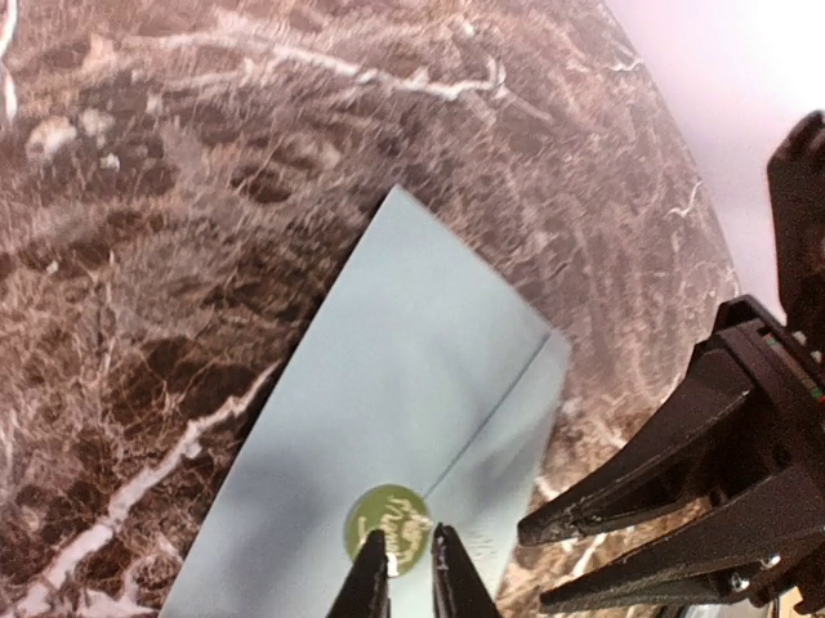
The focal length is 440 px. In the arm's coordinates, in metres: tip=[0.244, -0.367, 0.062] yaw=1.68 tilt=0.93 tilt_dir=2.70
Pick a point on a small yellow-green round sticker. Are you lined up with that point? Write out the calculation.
Small yellow-green round sticker: at (393, 509)
Going straight down, the gripper lands at: (344, 525)
Gap right in the image ≈ 0.016 m
Gap up in the image ≈ 0.005 m
Image right, in the arm's axes = (cos(yaw), sin(yaw)) = (cos(1.68), sin(1.68)) = (-0.109, 0.994)
Image up, in the arm's axes = (-sin(yaw), cos(yaw)) = (-0.994, -0.109)
Move = gap right × image right + gap up × image up = 0.016 × (-0.109, 0.994) + 0.005 × (-0.994, -0.109) = (-0.007, 0.015) m
Target = tip + move = (0.244, -0.367) + (-0.007, 0.015) = (0.237, -0.352) m
Distance to move = √((-0.007)² + 0.015²) = 0.017 m
Lined up (within 0.02 m)? 0.017 < 0.02, so yes
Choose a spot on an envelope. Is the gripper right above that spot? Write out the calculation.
Envelope: at (419, 385)
Going straight down, the gripper lands at: (344, 525)
Gap right in the image ≈ 0.026 m
Gap up in the image ≈ 0.045 m
Image right, in the arm's axes = (cos(yaw), sin(yaw)) = (cos(1.68), sin(1.68)) = (-0.109, 0.994)
Image up, in the arm's axes = (-sin(yaw), cos(yaw)) = (-0.994, -0.109)
Move = gap right × image right + gap up × image up = 0.026 × (-0.109, 0.994) + 0.045 × (-0.994, -0.109) = (-0.048, 0.021) m
Target = tip + move = (0.244, -0.367) + (-0.048, 0.021) = (0.196, -0.346) m
Distance to move = √((-0.048)² + 0.021²) = 0.052 m
Lined up (within 0.02 m)? 0.052 ≥ 0.02, so no
